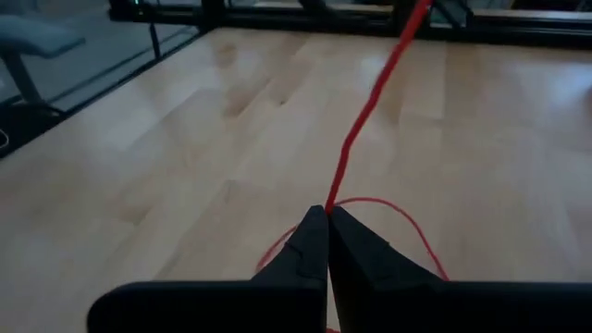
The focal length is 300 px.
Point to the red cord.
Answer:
(367, 108)

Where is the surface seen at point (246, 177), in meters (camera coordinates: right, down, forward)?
(-0.046, 0.008, 0.260)

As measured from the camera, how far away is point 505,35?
426 millimetres

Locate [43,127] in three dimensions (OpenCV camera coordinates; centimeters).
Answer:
(-29.0, -4.6, 33.5)

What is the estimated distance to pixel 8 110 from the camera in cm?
31.0

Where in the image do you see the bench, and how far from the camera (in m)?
(185, 139), 0.307 m

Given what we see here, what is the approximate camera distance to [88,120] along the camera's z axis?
0.35m

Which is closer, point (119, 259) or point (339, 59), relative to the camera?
point (119, 259)

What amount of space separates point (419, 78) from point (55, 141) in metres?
0.43

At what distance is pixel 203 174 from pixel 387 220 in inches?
6.27

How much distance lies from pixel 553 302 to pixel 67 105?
1.570ft

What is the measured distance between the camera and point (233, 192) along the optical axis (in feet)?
0.81

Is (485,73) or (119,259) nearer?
(119,259)

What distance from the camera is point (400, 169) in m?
0.26

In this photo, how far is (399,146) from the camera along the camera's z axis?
10.95 inches

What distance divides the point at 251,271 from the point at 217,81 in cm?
28.7

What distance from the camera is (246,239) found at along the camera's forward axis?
21.2cm

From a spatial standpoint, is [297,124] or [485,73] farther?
[485,73]

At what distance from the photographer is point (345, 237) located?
0.250 feet
